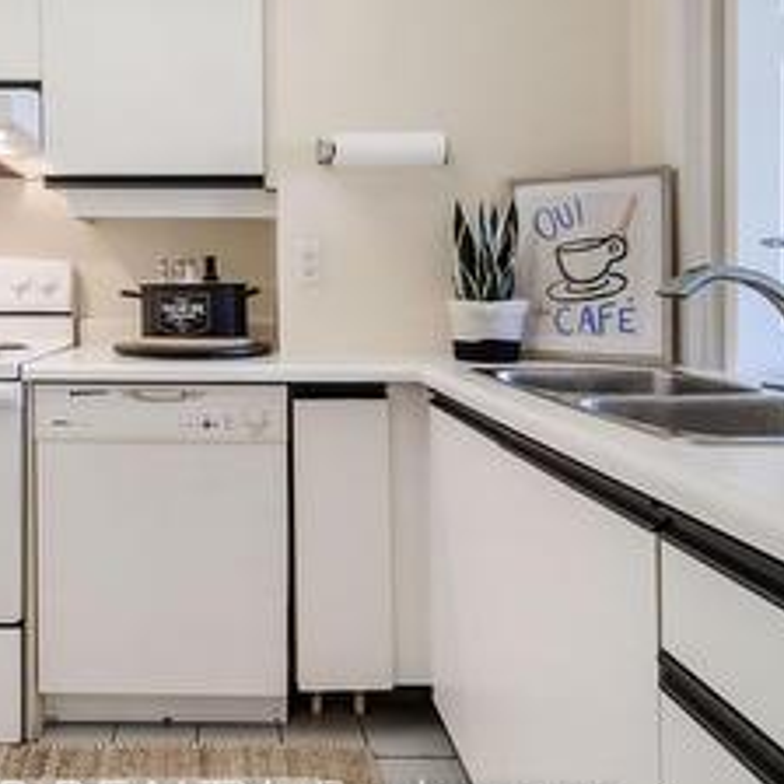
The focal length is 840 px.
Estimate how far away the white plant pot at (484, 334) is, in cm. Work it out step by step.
Edge pixels: (450, 330), (526, 330)
Physical size ~ 18.9 cm
Size in the image = 526 - 450 = 76 px
Distance from the camera = focal length * physical size / size in the image = 840 * 18.9 / 76 = 208.9 cm
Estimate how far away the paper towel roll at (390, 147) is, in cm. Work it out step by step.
Edge pixels: (315, 149), (450, 149)
Physical size ~ 35.0 cm
Size in the image = 450 - 315 = 135 px
Distance from the camera = focal length * physical size / size in the image = 840 * 35.0 / 135 = 217.8 cm
